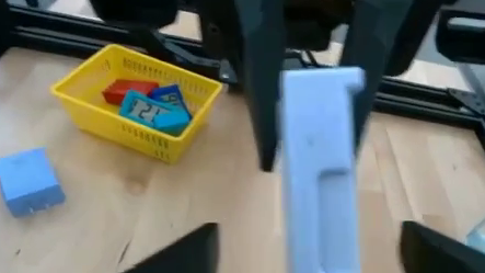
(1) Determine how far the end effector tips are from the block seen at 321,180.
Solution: Approx. 0.039 m.
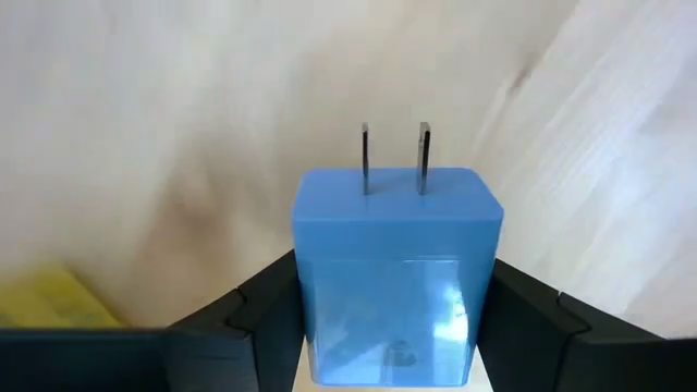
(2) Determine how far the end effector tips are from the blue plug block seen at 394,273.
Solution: Approx. 0.031 m.
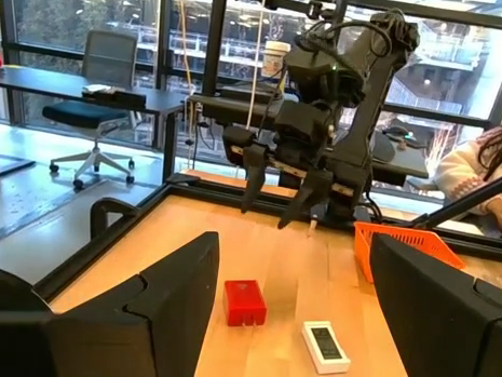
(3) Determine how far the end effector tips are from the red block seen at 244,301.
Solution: Approx. 0.347 m.
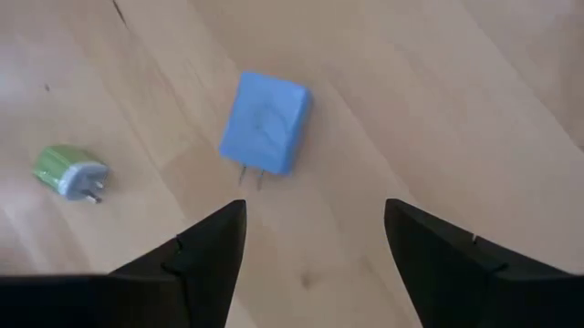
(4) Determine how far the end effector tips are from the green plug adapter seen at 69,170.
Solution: Approx. 0.189 m.
